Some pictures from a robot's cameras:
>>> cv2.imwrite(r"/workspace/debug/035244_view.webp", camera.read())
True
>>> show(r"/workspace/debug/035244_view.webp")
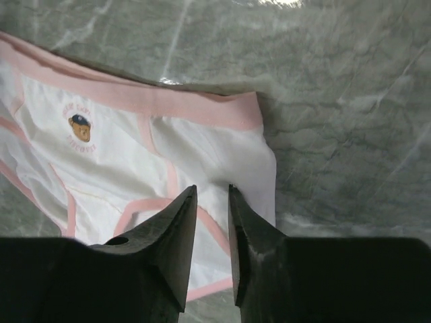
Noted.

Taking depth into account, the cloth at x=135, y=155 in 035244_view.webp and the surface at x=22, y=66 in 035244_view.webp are 11.4 cm apart.
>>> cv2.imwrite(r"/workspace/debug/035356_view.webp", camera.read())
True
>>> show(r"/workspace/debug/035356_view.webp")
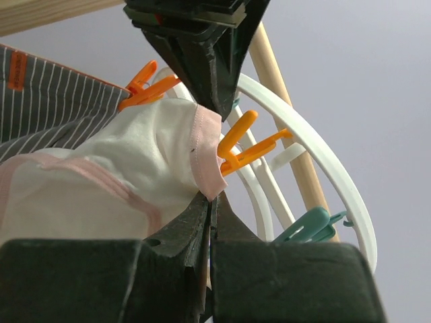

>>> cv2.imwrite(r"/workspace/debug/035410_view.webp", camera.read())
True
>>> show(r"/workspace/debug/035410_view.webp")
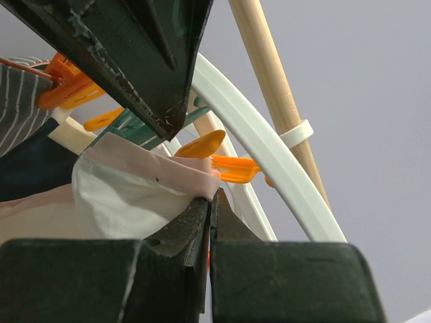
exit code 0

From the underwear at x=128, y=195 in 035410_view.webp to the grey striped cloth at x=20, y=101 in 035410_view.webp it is 9.9 cm.
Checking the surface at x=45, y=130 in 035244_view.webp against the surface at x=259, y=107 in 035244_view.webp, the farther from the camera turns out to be the surface at x=45, y=130 in 035244_view.webp.
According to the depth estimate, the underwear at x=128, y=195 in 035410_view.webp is 14.6 cm from the camera.
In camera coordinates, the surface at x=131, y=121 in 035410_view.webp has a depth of 14.5 cm.
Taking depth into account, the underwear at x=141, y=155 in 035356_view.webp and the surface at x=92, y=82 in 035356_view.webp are 10.5 cm apart.
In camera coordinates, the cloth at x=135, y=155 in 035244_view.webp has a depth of 18.5 cm.
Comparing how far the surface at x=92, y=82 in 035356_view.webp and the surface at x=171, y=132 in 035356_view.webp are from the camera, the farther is the surface at x=92, y=82 in 035356_view.webp.
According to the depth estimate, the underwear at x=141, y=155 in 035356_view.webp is 14.7 cm from the camera.
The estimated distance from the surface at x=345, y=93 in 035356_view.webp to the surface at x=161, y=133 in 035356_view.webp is 48.7 cm.
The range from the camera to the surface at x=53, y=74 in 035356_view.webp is 20.5 cm.
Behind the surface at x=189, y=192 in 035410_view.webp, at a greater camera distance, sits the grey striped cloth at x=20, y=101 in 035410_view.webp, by 3.2 cm.
